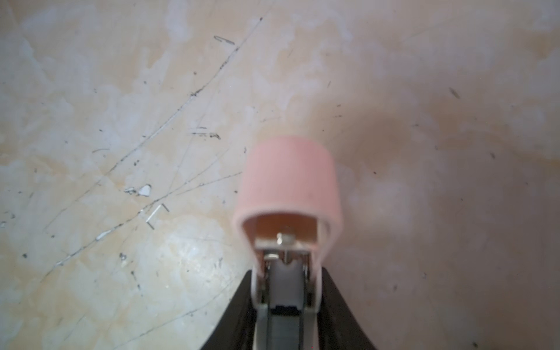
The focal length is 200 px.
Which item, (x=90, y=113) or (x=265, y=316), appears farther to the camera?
(x=90, y=113)

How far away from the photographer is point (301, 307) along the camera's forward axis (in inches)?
2.97

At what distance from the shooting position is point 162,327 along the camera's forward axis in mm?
103

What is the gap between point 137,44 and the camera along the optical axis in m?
0.114

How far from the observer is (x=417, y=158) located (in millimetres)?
99

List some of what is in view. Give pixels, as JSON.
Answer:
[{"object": "pale pink stapler", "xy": [288, 181]}, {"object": "grey strip", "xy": [286, 330]}]

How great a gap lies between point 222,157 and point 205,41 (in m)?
0.064

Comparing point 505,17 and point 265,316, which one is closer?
point 265,316

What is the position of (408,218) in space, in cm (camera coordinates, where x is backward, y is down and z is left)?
(-9.7, 2.2, -6.2)

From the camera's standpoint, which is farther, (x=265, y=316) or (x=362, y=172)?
(x=362, y=172)

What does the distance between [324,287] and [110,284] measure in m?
0.116

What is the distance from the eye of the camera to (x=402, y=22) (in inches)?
4.07

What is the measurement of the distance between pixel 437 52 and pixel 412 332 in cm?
13.1

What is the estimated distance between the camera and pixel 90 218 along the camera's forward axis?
110 mm

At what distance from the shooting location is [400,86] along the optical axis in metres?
0.102

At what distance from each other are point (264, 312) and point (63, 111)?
0.154m

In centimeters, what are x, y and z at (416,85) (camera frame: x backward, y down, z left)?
(-10.1, -4.1, -6.8)

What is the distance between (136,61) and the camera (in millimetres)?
113
